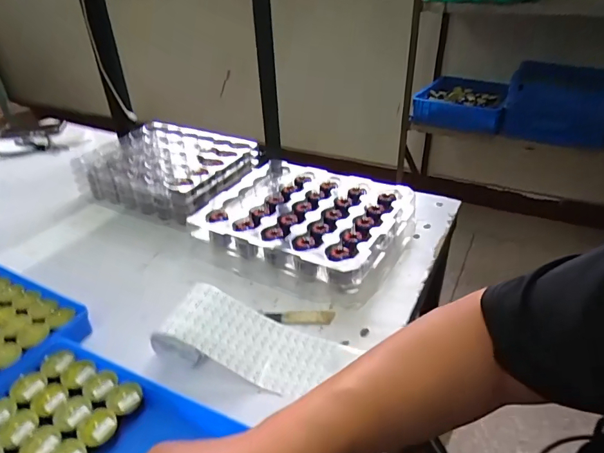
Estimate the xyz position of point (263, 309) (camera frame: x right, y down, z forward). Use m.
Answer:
(-0.052, 0.113, 0.582)

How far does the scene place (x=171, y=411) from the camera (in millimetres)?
463

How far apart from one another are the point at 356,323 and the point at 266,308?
4.89 inches

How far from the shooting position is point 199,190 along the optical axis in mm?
786

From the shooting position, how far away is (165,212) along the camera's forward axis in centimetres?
77.3

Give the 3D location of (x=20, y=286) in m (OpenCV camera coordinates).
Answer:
(-0.402, 0.086, 0.609)

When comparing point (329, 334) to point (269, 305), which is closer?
point (329, 334)

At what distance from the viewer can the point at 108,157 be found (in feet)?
2.94

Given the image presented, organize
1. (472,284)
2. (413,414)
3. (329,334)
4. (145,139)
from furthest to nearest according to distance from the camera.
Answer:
1. (472,284)
2. (145,139)
3. (329,334)
4. (413,414)

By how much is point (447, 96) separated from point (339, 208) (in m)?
1.19

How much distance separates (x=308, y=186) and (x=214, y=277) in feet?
0.79

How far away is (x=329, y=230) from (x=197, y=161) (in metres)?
0.35

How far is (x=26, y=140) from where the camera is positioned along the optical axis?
3.767 ft

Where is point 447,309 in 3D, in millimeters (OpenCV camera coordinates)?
(133, 76, 390)

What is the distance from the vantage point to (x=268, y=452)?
0.957 ft

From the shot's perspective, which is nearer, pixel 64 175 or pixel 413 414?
pixel 413 414

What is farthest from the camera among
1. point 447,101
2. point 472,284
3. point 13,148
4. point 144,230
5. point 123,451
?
point 472,284

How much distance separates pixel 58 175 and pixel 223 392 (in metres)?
0.81

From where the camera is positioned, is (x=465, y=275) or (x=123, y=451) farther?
(x=465, y=275)

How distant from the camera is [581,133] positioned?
1.53 metres

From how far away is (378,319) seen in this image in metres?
0.56

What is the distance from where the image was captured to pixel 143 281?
2.247 feet

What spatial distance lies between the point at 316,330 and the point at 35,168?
0.89 metres
